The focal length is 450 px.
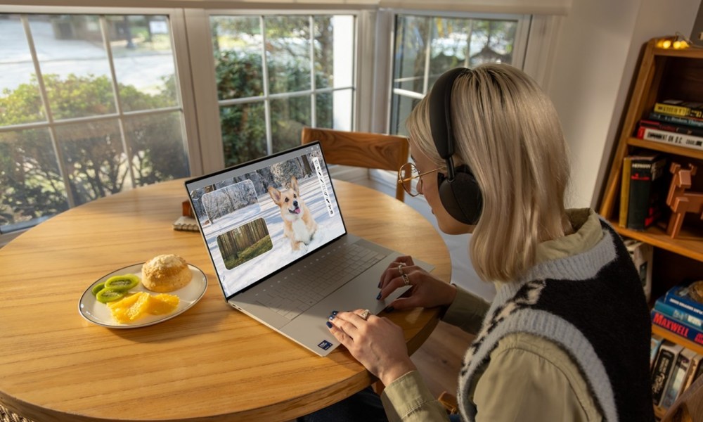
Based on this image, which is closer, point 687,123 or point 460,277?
point 687,123

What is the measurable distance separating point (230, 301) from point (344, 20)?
5.94ft

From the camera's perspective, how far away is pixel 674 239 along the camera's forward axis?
1.61m

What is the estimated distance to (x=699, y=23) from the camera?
167 centimetres

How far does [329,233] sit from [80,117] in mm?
1182

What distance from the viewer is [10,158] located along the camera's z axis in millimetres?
1628

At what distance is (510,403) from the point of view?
611 mm

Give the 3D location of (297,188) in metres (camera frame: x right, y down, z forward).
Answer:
(-0.13, -0.06, 1.11)

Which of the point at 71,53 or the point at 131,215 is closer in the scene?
the point at 131,215

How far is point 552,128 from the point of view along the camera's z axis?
2.36 ft

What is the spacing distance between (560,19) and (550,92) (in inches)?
10.8

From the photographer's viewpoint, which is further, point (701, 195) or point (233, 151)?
point (233, 151)

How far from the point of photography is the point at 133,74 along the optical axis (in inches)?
70.4

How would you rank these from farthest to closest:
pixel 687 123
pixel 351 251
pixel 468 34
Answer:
pixel 468 34 > pixel 687 123 > pixel 351 251

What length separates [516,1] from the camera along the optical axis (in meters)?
1.75

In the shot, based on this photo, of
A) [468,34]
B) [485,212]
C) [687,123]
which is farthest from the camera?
[468,34]

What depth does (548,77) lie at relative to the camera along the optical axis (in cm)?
184

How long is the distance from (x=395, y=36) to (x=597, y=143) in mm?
1164

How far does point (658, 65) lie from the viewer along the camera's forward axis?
1.60 meters

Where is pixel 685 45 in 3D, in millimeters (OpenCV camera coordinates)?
(1089, -539, 1476)

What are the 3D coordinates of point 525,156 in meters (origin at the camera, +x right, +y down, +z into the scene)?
(0.27, -0.08, 0.70)

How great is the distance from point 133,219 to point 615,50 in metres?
1.67

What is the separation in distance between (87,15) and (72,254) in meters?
0.97
